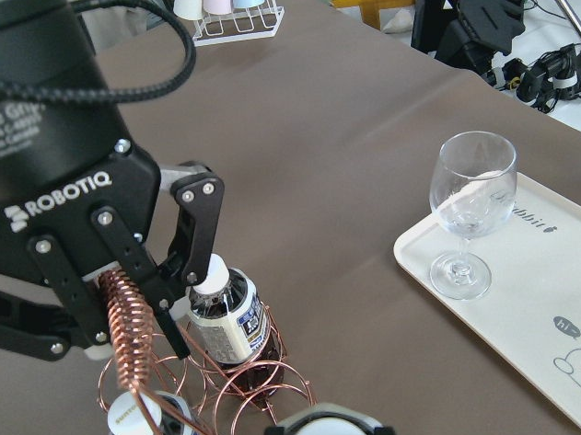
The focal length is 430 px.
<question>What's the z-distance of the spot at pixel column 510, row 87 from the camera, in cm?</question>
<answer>88.2 cm</answer>
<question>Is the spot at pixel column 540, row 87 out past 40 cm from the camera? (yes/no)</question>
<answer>yes</answer>
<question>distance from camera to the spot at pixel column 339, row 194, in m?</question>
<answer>0.655 m</answer>
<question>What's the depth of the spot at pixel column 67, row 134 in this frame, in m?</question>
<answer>0.162 m</answer>
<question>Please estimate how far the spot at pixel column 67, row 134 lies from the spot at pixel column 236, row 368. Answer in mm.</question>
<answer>279 mm</answer>
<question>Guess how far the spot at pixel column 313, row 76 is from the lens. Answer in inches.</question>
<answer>35.1 in</answer>
